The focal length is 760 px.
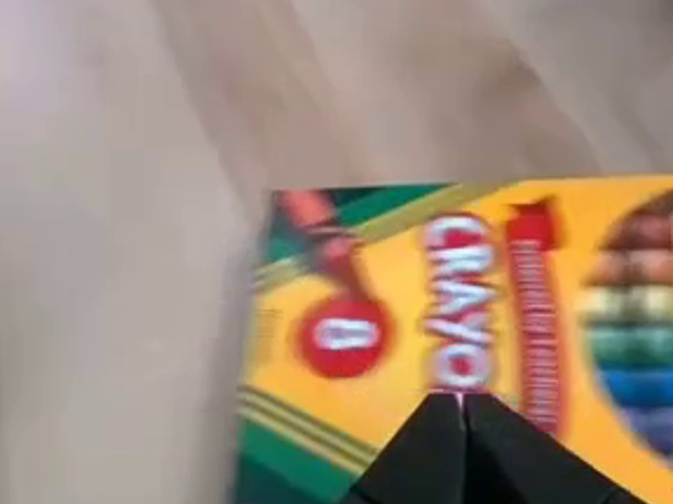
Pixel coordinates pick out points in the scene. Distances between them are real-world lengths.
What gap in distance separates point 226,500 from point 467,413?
0.057 metres

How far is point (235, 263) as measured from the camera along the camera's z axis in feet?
0.538

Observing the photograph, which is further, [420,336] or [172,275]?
[172,275]

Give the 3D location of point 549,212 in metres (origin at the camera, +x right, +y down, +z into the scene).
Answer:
(0.041, -0.007, 0.144)

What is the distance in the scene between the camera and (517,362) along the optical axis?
0.418 feet

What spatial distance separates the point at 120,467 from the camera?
0.142 m

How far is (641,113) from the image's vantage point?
6.59 inches

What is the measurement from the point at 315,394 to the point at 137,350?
44 millimetres

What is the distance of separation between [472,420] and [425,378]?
3.5 cm

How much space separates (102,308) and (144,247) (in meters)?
0.016

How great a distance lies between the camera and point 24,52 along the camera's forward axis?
0.715ft

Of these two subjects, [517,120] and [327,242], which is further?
[517,120]

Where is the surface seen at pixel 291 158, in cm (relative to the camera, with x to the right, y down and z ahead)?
(-1.0, -2.1, 17.9)

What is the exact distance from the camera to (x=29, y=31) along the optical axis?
0.223 m

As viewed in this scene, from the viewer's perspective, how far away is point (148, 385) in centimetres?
15.1

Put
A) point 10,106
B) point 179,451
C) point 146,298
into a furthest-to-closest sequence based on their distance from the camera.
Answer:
point 10,106 > point 146,298 > point 179,451

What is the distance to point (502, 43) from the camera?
188 mm

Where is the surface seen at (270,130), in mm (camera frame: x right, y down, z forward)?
(-15, -28, 185)

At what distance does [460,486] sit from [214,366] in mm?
83

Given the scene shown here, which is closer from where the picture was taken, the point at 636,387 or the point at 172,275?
the point at 636,387

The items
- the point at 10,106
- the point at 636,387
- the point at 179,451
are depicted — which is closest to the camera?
the point at 636,387

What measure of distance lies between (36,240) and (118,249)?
2.0 cm

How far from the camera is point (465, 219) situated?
0.147m
